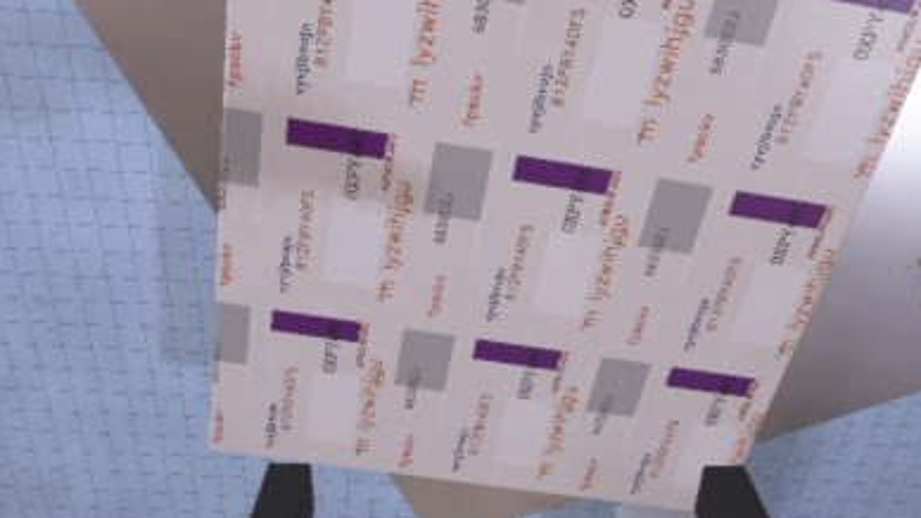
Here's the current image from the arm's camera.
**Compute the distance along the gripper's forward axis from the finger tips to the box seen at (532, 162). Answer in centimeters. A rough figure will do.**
Estimated 8 cm.

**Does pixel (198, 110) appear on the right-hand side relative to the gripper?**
no

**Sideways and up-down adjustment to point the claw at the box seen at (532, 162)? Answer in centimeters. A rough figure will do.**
1 cm right and 2 cm up.

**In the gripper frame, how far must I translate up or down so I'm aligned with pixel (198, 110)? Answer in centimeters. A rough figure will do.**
Just 2 cm up.

